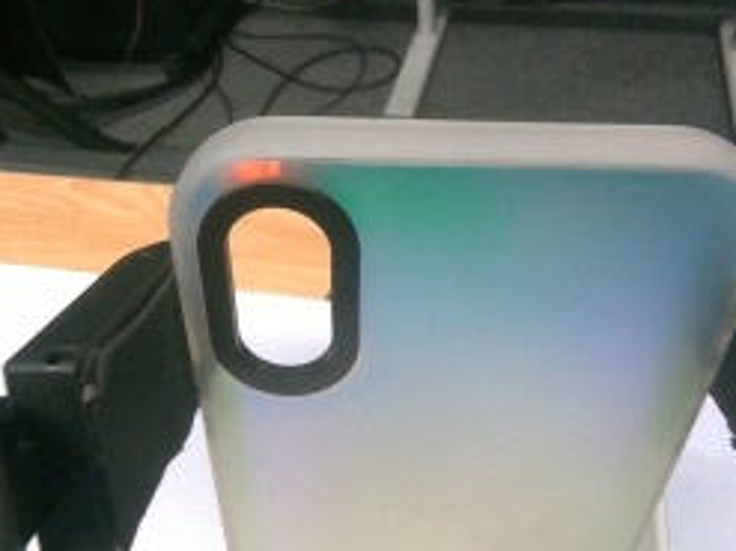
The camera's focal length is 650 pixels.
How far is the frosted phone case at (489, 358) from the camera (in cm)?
8.3
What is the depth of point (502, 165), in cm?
6.9
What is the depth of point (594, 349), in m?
0.08
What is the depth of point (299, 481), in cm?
9.2
